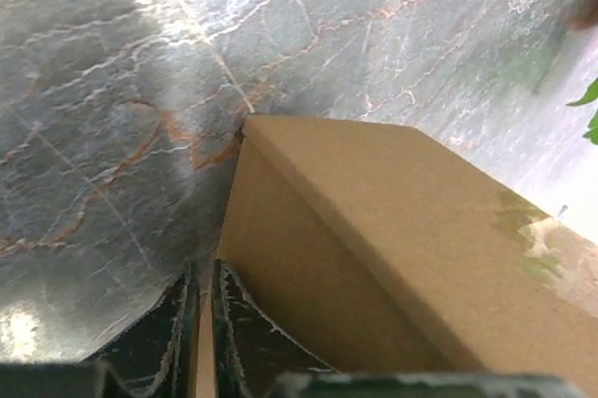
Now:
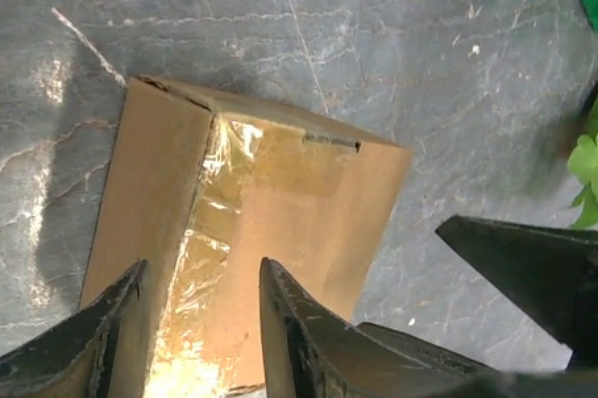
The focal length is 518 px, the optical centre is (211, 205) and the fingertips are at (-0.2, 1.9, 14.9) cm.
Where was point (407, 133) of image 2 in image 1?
[390, 88]
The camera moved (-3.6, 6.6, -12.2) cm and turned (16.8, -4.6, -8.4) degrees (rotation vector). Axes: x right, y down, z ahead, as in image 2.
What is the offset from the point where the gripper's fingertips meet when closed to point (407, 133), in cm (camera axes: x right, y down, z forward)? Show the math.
In image 1: (390, 88)
Lens distortion: small
Without the rotation = (390, 88) rotated by (-16.8, 4.6, 8.4) degrees = (439, 271)
Disparity in y = 271 − 133 = 138 px
Pixels from centre = 271 − 205 = 66 px
Depth = (focal length × move down − pixels from centre × move ahead) ÷ disparity = (518 × 6.6 − 66 × (-12.2)) ÷ 138 = (3418.8 − (-805.2)) ÷ 138 = 4224 ÷ 138 = 30.6 cm
Right of the camera = (x − centre x) × depth ÷ focal length = (407 − 211) × 30.6 ÷ 518 = 11.6 cm
Down from the camera = (y − centre y) × depth ÷ focal length = (133 − 205) × 30.6 ÷ 518 = -4.3 cm
Offset = (right, down, depth) − fingertips = (11.6, -4.3, 30.6) − (-0.2, 1.9, 14.9) = (11.8, -6.2, 15.7) cm
Would closing now pinch that exact spot? no
